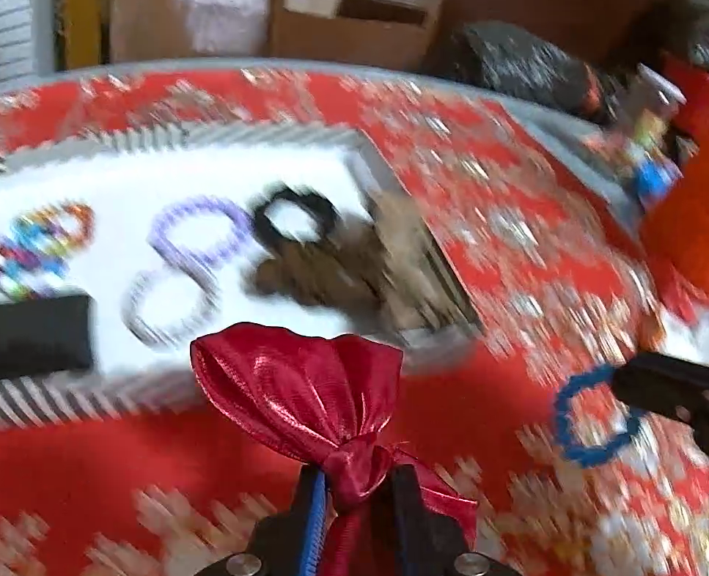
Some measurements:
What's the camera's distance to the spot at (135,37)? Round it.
Depth: 83 centimeters.
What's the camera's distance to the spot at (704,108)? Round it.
Depth: 81 centimeters.
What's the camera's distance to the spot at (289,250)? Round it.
Depth: 27 centimeters.
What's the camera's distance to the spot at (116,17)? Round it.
Depth: 78 centimeters.
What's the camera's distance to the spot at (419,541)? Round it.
Depth: 8 centimeters.
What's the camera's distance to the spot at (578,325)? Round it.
Depth: 32 centimeters.
